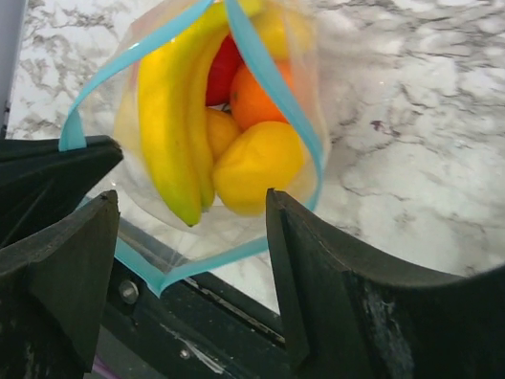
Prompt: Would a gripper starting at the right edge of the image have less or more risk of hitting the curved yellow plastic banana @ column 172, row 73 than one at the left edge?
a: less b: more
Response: a: less

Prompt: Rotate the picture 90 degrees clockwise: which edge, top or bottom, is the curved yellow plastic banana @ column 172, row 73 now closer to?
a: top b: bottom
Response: a: top

